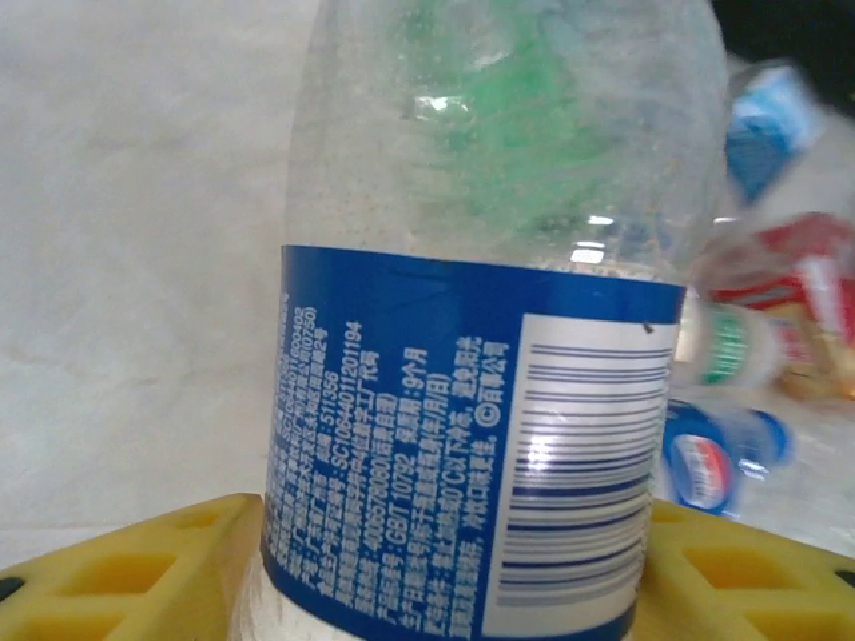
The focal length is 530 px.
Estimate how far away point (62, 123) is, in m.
0.189
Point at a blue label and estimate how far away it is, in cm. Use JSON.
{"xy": [470, 410], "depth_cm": 5.1}
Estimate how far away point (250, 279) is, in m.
0.204
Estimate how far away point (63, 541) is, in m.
0.168
